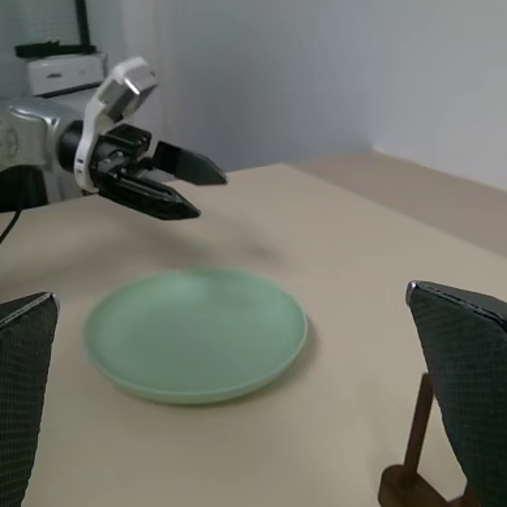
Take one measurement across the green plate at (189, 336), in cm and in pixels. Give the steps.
Physical size ~ 18.2 cm
Edge pixels: (84, 336), (305, 336)
Size in the image = 305 - 84 = 221 px
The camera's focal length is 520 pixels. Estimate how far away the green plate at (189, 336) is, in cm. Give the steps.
Depth = focal length * physical size / size in the image = 520 * 18.2 / 221 = 42.8 cm
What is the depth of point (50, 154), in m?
0.455
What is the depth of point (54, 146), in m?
0.453
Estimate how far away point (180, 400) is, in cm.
35.7
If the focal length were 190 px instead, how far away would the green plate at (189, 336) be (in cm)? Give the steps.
Depth = focal length * physical size / size in the image = 190 * 18.2 / 221 = 15.6 cm
